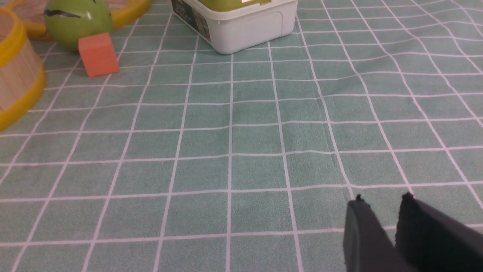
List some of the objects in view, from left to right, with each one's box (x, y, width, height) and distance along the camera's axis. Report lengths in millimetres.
wooden bowl: [0, 7, 46, 124], 359 mm
yellow plate: [0, 7, 46, 124], 347 mm
yellow plate: [5, 0, 147, 42], 521 mm
green round fruit: [44, 0, 69, 51], 414 mm
orange block: [78, 33, 41, 44], 402 mm
white plastic container: [169, 0, 129, 54], 423 mm

